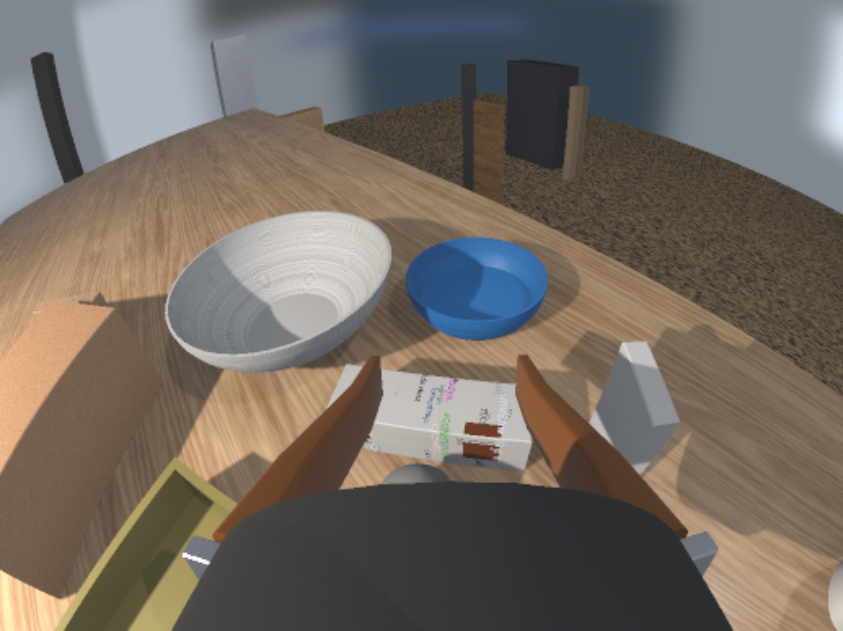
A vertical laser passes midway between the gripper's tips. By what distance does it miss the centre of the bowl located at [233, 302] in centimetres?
About 18 centimetres.

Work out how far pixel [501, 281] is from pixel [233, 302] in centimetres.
About 23 centimetres.

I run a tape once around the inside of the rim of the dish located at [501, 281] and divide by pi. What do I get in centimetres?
About 11 centimetres.

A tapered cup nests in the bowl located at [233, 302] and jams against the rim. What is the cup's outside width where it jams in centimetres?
About 17 centimetres.

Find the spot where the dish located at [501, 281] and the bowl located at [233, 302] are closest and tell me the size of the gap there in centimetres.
About 2 centimetres.

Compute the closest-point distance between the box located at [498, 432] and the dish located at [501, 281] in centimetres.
About 5 centimetres.

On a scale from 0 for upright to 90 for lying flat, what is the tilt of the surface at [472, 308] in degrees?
About 90°.

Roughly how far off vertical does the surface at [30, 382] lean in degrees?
About 90°.

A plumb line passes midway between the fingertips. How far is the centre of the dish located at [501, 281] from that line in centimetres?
About 15 centimetres.

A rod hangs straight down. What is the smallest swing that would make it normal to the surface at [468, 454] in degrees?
About 90°.

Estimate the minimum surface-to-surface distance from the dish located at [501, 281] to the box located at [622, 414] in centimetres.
About 8 centimetres.

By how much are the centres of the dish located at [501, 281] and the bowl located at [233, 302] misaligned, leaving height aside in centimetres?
About 15 centimetres.

